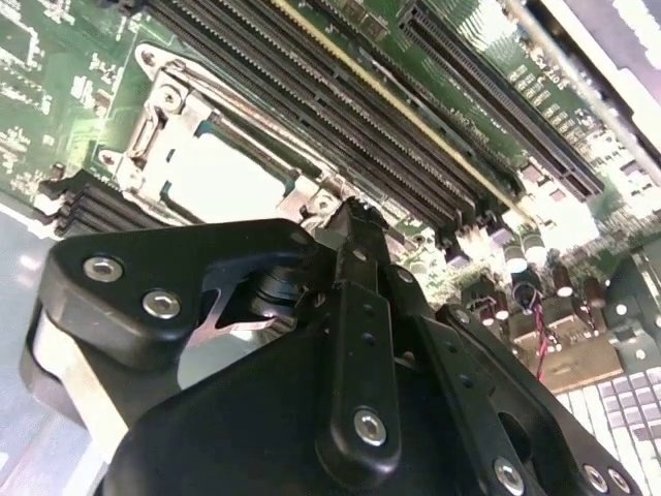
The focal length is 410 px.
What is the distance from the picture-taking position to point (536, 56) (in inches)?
4.79

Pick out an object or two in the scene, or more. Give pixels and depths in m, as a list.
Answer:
- cpu (223, 172): 0.162 m
- cover (154, 125): 0.155 m

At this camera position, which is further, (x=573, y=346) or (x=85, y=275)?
(x=573, y=346)

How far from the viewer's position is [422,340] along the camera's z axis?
0.302 ft

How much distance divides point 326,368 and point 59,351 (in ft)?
0.153

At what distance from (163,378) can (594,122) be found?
0.145 m

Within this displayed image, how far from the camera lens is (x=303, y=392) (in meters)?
0.071

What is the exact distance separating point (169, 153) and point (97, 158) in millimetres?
42

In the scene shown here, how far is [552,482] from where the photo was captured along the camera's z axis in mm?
79

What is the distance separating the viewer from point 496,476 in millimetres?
62

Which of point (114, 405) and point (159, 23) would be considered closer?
point (114, 405)

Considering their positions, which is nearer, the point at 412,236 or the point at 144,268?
the point at 144,268

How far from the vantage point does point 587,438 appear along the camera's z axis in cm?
8.6

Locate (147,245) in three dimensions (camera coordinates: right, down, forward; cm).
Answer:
(-3.6, 0.0, 8.1)

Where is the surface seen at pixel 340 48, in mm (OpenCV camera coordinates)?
(4, -62, 127)

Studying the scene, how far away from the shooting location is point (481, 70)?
0.118 metres

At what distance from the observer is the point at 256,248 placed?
9.9cm

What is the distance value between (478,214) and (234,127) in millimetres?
96
